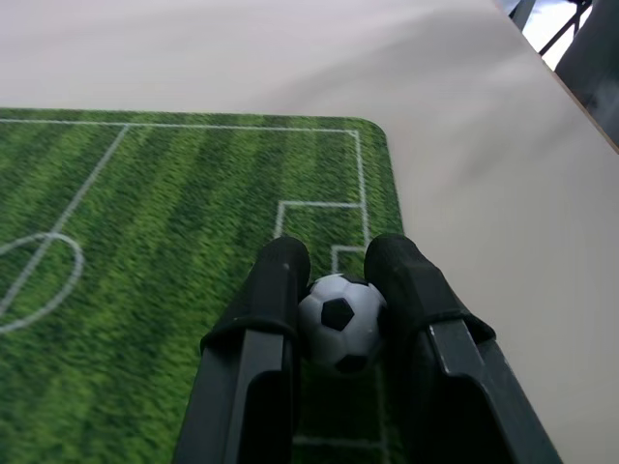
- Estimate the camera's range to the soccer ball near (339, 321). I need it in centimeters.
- around 7.7 centimeters
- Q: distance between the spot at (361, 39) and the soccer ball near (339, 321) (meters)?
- around 0.244 meters
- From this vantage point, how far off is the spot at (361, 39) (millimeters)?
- around 264 millimeters
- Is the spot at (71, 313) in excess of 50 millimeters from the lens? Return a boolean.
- true
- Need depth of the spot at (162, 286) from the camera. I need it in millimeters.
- around 110 millimeters
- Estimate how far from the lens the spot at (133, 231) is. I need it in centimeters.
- around 12.6 centimeters
